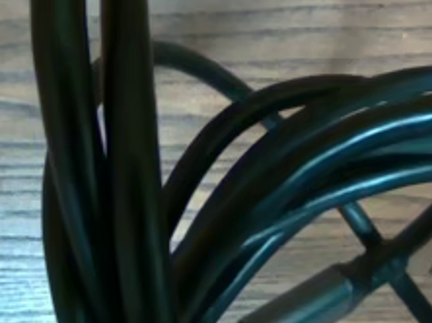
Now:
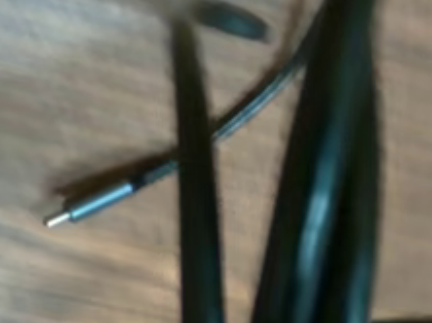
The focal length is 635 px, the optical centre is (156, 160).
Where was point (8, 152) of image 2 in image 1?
[14, 18]
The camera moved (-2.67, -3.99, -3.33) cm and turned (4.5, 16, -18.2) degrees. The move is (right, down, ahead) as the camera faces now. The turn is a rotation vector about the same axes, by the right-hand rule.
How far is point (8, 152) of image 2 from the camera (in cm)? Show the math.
In image 1: (14, 18)
Lens distortion: small
With the camera's turn undone = (14, 18) rotated by (-4.5, -16, 18.2) degrees = (-132, -12)
Shift in y = -12 - 152 = -164 px
Pixels from centre = -12 - 160 = -172 px
Depth = (focal length × move down - pixels from centre × move ahead) / shift = (635 × (-3.99) - (-172) × (-3.33)) / (-164) = (-2533.65 - 572.76) / (-164) = -3106.41 / (-164) = 18.9 cm
